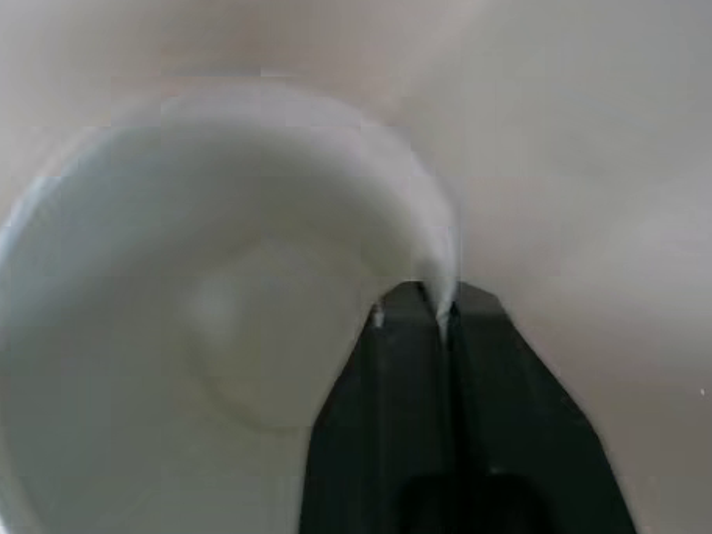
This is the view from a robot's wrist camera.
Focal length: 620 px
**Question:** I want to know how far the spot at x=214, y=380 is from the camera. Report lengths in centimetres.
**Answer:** ~13.7 cm

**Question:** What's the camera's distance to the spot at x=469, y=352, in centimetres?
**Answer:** ~7.1 cm

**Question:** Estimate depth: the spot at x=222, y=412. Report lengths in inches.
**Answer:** ~5.3 in

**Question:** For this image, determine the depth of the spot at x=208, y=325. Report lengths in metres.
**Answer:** ~0.136 m

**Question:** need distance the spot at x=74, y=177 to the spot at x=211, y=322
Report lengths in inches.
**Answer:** ~2.3 in

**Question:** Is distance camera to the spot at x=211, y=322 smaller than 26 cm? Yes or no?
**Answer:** yes

